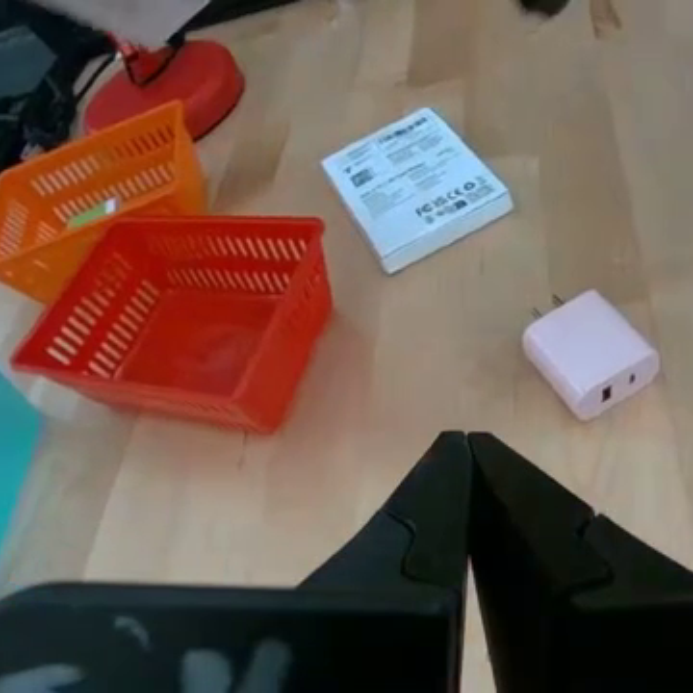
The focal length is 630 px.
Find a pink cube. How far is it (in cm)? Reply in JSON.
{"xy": [590, 355], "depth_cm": 27.4}
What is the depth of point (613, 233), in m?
0.341
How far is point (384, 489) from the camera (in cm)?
29.2
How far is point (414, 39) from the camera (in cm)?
52.4
